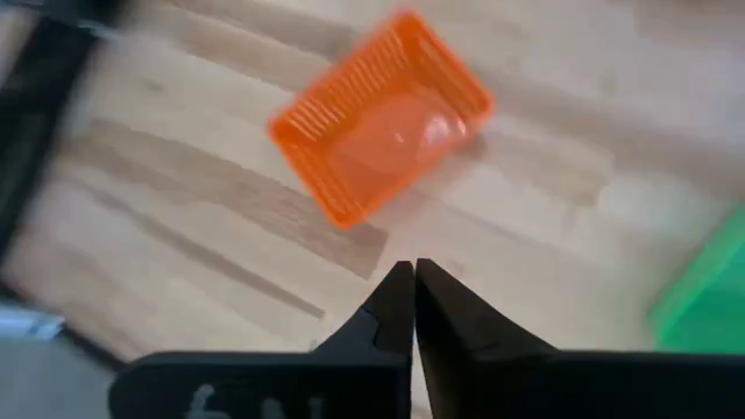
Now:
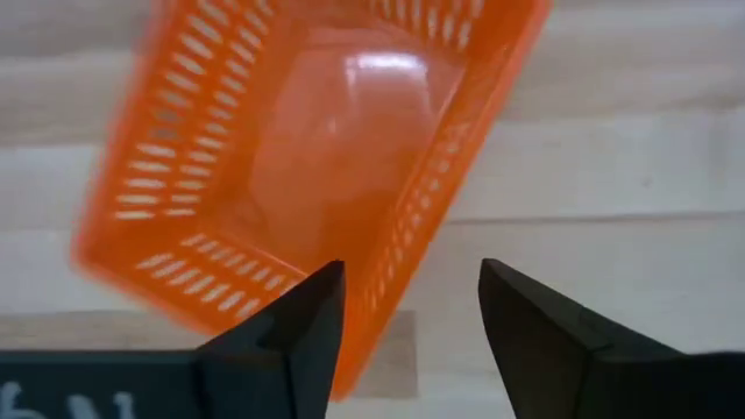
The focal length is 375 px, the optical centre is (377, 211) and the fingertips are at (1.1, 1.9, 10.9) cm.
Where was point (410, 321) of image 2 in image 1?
[384, 239]
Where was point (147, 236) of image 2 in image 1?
[295, 138]
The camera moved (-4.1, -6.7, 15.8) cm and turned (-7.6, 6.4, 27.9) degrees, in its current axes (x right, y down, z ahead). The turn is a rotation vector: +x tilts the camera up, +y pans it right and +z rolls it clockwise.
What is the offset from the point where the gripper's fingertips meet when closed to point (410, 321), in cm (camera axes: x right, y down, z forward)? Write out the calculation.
Match in image 1: (384, 239)
Lens distortion: small
With the camera's turn undone = (384, 239) rotated by (7.6, -6.4, -27.9) degrees = (344, 195)
Shift in y = 195 - 321 = -126 px
Pixels from centre = 195 - 211 = -16 px
Depth = (focal length * move down - pixels from centre * move ahead) / shift = (375 * (-6.7) - (-16) * 15.8) / (-126) = (-2512.5 - (-252.8)) / (-126) = -2259.7 / (-126) = 17.9 cm
Right of the camera = (x - centre x) * depth / focal length = (410 - 377) * 17.9 / 375 = 1.6 cm
Down from the camera = (y - centre y) * depth / focal length = (321 - 211) * 17.9 / 375 = 5.3 cm
Offset = (right, down, depth) - fingertips = (1.6, 5.3, 17.9) - (1.1, 1.9, 10.9) = (0.5, 3.4, 7.0) cm
Between the fingers? no
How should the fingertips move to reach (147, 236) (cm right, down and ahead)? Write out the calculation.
Match in image 1: (295, 138)
Lens distortion: small
With the camera's turn undone = (295, 138) rotated by (7.6, -6.4, -27.9) degrees = (209, 144)
Shift in y = 144 - 236 = -92 px
Pixels from centre = 144 - 211 = -67 px
Depth = (focal length * move down - pixels from centre * move ahead) / shift = (375 * (-6.7) - (-67) * 15.8) / (-92) = (-2512.5 - (-1058.6)) / (-92) = -1453.9 / (-92) = 15.8 cm
Right of the camera = (x - centre x) * depth / focal length = (147 - 377) * 15.8 / 375 = -9.7 cm
Down from the camera = (y - centre y) * depth / focal length = (236 - 211) * 15.8 / 375 = 1.1 cm
Offset = (right, down, depth) - fingertips = (-9.7, 1.1, 15.8) - (1.1, 1.9, 10.9) = (-10.8, -0.8, 4.9) cm
Between the fingers? no
